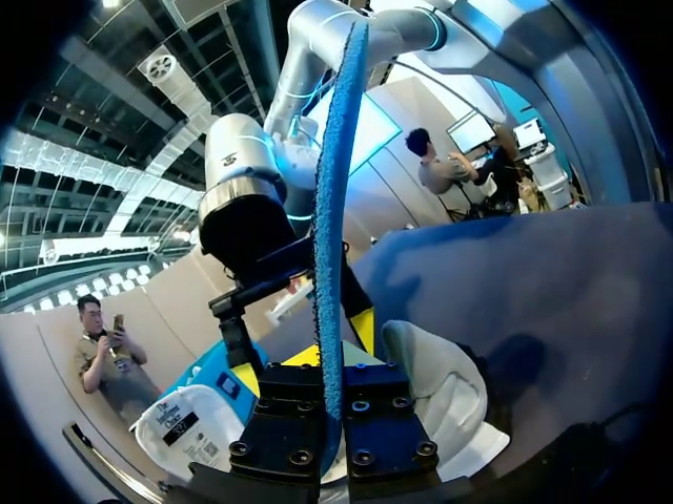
[request] Would you say pixel [376, 203] is behind pixel [230, 197], depth-wise, from the camera's view? Yes or no?
[reply] Yes
[request] Would you say pixel [185, 158] is behind pixel [188, 191], depth-wise, from the camera's view? Yes or no?
[reply] No
[request] Would you say pixel [146, 232] is behind pixel [382, 93], depth-wise, from the camera's view? Yes or no?
[reply] Yes
[request] What's the range from the camera to pixel [225, 365]? Give it in feet.
[reply] Somewhere near 1.4 feet.
[request] Any idea how far pixel [230, 197] is from pixel [225, 365]? Give it in feet.
[reply] ~1.5 feet
